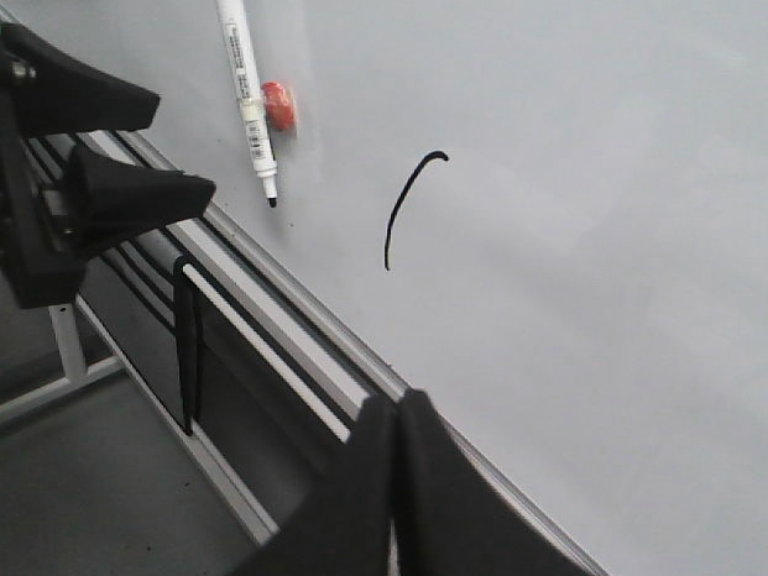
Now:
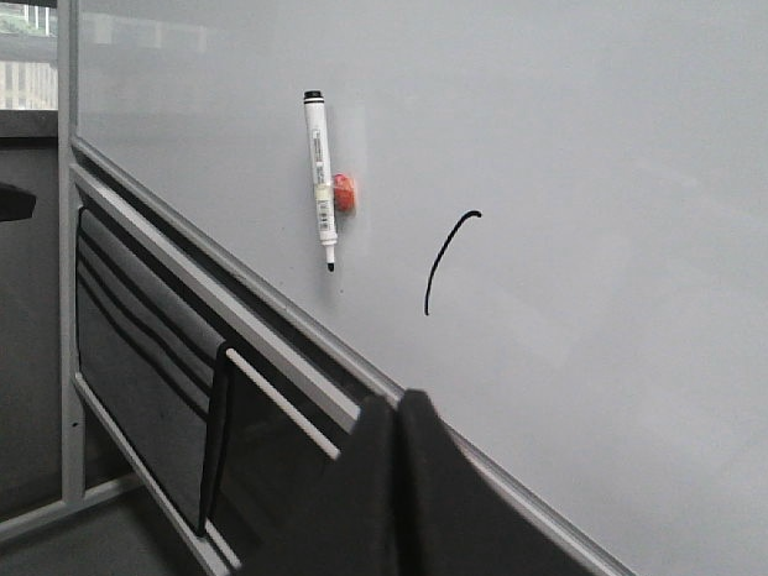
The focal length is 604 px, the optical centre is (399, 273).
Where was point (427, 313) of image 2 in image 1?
[387, 267]
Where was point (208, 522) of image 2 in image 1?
[194, 422]
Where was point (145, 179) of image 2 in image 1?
hidden
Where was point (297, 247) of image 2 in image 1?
[237, 165]
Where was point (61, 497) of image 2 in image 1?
[64, 375]
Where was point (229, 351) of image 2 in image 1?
[186, 267]
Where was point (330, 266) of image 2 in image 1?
[272, 201]
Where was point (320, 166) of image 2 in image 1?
[243, 74]
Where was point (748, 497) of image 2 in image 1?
[763, 543]
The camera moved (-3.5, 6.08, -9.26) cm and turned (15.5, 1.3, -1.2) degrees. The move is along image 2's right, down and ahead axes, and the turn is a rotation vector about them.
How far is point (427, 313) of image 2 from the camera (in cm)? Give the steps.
Match in image 1: (387, 267)
Lens distortion: small
Corrected for the turn = (387, 267) rotated by (-15.5, -1.3, 1.2) degrees = (371, 434)
Disparity in y = 434 − 313 = 121 px
Pixels from centre = 434 − 273 = 161 px
Depth = (focal length × move down − pixels from centre × move ahead) / disparity = (604 × 6.08 − 161 × (-9.26)) / 121 = (3672.32 − (-1490.86)) / 121 = 5163.18 / 121 = 42.7 cm
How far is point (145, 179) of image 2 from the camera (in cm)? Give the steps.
Match in image 1: hidden, so can't triangulate
Depth by eye ≈ 70.8 cm
